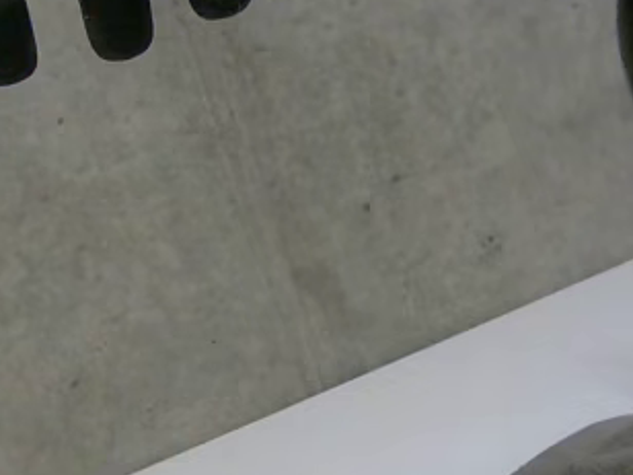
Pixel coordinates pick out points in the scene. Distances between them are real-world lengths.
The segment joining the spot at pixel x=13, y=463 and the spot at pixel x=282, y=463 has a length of 243 mm.
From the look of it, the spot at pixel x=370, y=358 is 786 mm from the camera.
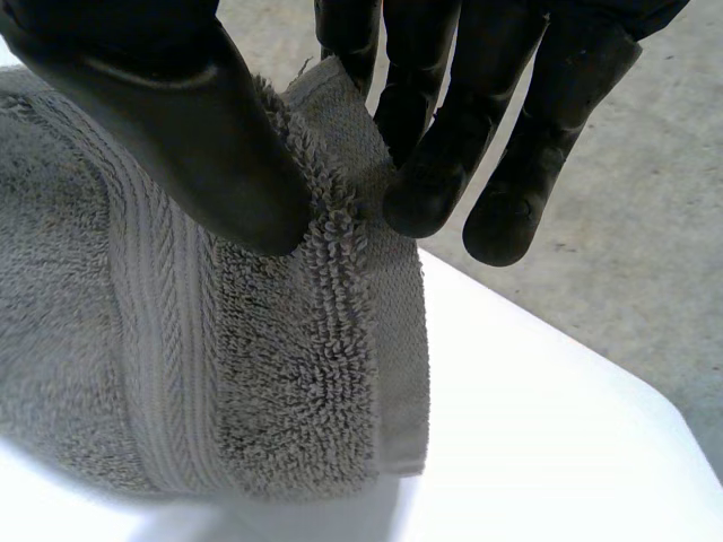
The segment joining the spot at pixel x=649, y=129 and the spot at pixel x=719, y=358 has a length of 324 mm.
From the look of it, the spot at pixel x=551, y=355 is 574 mm from the camera.
